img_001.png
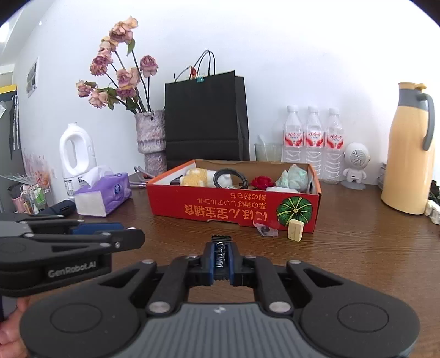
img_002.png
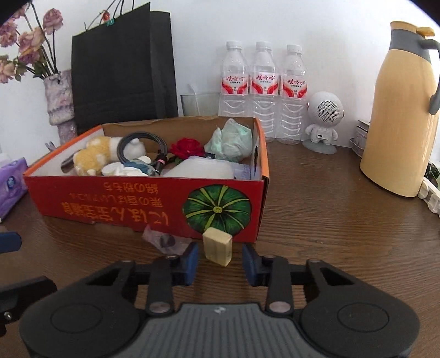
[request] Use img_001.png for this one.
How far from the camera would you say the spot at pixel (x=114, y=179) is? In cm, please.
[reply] 46.0 centimeters.
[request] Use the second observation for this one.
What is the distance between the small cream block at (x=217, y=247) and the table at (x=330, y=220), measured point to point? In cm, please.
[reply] 14.4 centimeters.
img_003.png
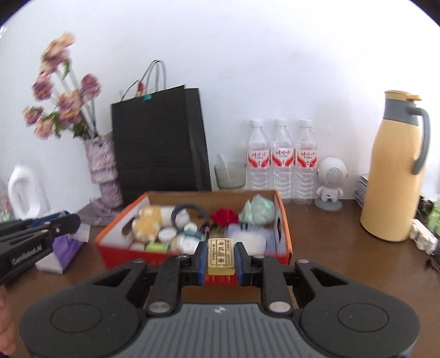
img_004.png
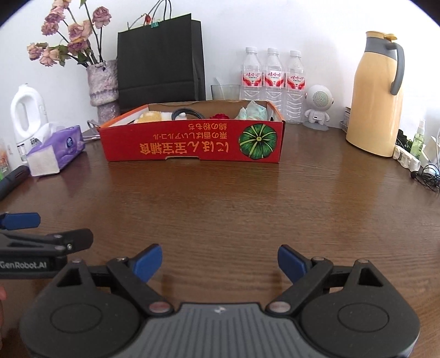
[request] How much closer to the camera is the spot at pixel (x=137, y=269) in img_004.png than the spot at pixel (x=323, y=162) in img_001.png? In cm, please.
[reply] 45.4 centimeters.
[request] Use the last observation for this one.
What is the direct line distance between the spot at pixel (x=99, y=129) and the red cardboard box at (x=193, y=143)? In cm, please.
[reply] 18.1 centimeters.
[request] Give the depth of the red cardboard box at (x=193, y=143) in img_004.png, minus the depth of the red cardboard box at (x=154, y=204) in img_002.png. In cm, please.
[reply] 13.9 centimeters.
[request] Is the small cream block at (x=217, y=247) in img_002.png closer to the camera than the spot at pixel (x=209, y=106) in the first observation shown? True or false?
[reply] True.
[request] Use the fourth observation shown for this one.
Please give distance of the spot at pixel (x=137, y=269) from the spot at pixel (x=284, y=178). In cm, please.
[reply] 24.4 centimeters.
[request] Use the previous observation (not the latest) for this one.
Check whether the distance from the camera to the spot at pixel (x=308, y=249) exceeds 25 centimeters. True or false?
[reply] True.
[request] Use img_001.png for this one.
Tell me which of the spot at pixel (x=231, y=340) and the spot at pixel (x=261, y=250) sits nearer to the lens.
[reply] The spot at pixel (x=231, y=340).
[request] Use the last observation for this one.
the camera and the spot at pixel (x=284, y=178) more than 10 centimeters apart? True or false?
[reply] True.
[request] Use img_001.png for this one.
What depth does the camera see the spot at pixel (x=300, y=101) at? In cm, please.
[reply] 54.2 centimeters.
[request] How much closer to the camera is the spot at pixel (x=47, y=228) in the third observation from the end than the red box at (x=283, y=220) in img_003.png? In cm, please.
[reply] 12.8 centimeters.
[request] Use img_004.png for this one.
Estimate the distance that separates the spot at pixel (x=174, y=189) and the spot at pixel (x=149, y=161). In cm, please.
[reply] 11.5 centimeters.
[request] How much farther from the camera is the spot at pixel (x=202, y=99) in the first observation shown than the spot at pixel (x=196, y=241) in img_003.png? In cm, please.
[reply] 19.2 centimeters.
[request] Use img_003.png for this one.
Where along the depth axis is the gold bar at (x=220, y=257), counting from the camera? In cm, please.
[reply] 12.4 centimeters.
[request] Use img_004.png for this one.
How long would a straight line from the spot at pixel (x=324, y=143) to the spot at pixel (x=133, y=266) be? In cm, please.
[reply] 45.6 centimeters.
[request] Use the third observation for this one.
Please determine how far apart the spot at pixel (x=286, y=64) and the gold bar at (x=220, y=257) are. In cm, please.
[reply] 52.4 centimeters.
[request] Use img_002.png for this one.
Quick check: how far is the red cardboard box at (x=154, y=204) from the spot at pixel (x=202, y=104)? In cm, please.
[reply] 31.6 centimeters.
